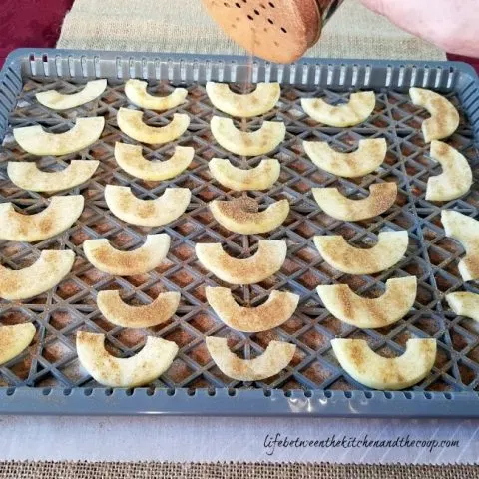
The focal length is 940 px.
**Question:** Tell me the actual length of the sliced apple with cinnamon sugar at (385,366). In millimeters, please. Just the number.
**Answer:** 67

